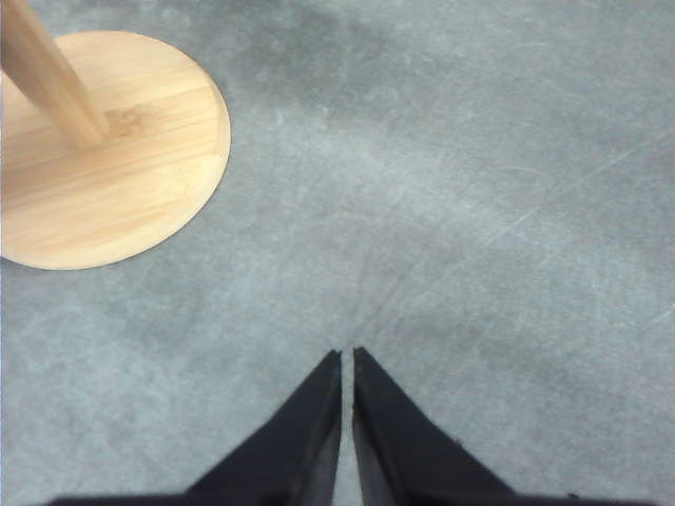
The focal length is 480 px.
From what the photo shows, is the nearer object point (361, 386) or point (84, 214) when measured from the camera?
point (361, 386)

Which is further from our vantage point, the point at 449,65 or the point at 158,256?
the point at 449,65

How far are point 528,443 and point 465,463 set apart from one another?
0.548ft

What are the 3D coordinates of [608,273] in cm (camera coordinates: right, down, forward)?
(13.7, 1.2, 25.1)

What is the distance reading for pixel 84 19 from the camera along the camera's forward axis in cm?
30.7

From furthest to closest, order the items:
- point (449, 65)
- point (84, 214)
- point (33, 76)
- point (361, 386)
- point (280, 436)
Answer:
point (449, 65)
point (84, 214)
point (33, 76)
point (361, 386)
point (280, 436)

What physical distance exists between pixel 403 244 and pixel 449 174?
52mm

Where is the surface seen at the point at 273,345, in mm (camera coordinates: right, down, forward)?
(-35, 45, 231)

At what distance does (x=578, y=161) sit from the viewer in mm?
277

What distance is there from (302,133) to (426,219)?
8.9cm

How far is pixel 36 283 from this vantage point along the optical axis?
0.784ft

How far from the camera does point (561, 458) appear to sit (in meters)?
0.216

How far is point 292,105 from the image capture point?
0.286m

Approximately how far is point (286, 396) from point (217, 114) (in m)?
0.157

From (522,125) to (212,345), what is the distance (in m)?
0.215

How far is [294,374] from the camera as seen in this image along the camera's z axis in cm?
22.6

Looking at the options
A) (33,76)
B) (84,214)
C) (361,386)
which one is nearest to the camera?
(361,386)

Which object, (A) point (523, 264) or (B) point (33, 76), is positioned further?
(A) point (523, 264)

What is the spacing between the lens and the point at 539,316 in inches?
9.49

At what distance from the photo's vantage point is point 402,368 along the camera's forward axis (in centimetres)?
22.9

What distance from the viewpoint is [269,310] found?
238 mm

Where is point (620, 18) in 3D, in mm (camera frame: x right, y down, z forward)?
(185, -158, 323)

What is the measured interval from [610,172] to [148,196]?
0.255 metres
